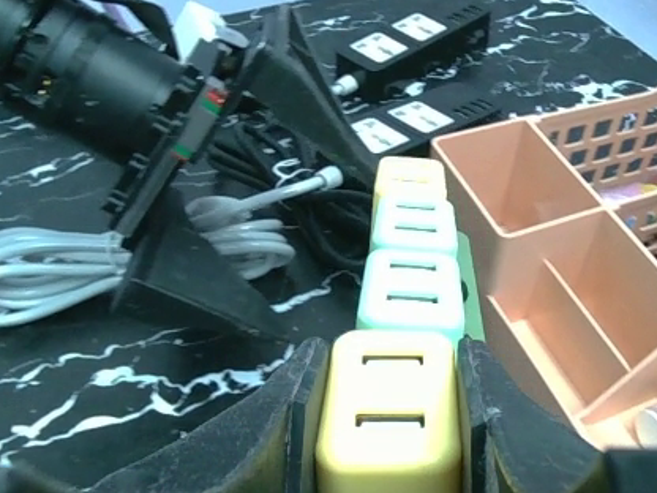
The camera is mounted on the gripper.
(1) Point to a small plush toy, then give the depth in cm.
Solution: This image doesn't seem to have a small plush toy in it.
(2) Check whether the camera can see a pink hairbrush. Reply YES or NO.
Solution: NO
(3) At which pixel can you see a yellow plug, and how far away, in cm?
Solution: (390, 465), 11 cm
